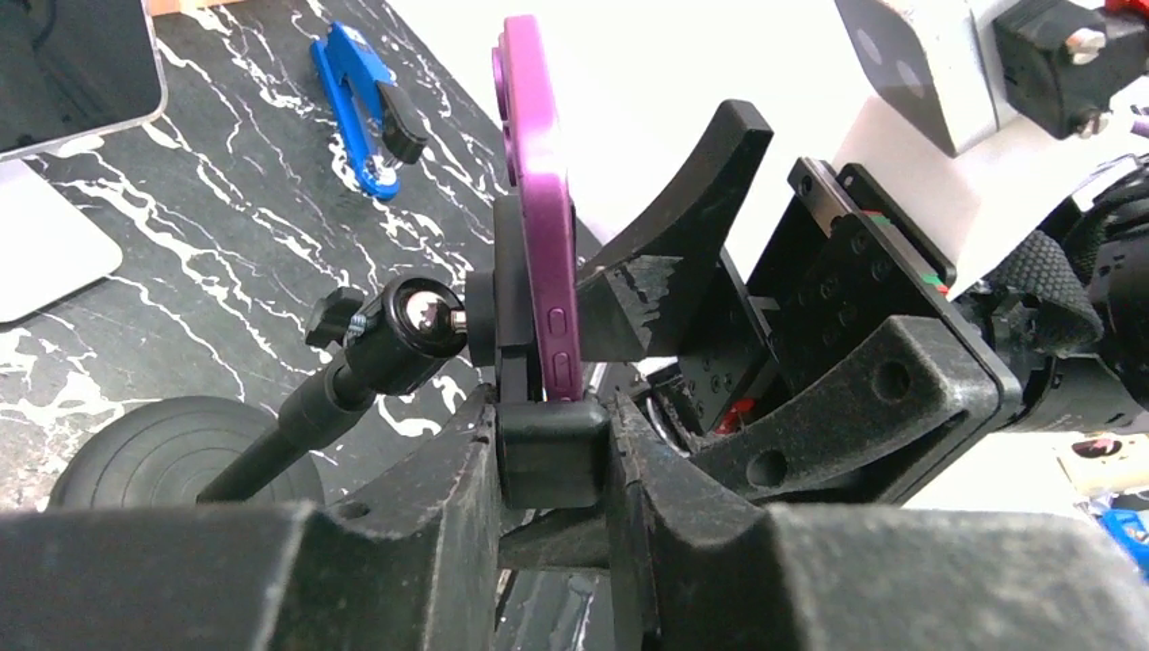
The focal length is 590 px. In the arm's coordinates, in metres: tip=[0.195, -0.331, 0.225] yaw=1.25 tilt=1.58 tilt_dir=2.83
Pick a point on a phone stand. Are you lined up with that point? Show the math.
Phone stand: pixel (393, 326)
Where the gripper would land if lowered vertically: (225, 585)
Gap right in the image ≈ -0.029 m (as if seen from straight overhead; perspective puts the point's pixel right of the landing spot)
Gap up in the image ≈ 0.031 m
Image right, in the arm's axes = (cos(yaw), sin(yaw)) = (cos(1.25), sin(1.25)) = (0.315, 0.949)
Image up, in the arm's axes = (-sin(yaw), cos(yaw)) = (-0.949, 0.315)
Move = gap right * image right + gap up * image up = -0.029 * (0.315, 0.949) + 0.031 * (-0.949, 0.315) = (-0.039, -0.018) m
New position = tip + move = (0.195, -0.331) + (-0.039, -0.018) = (0.156, -0.349) m
Distance to move = sqrt((-0.039)^2 + (-0.018)^2) = 0.043 m
Lined up (within 0.02 m)? 0.043 >= 0.02, so no
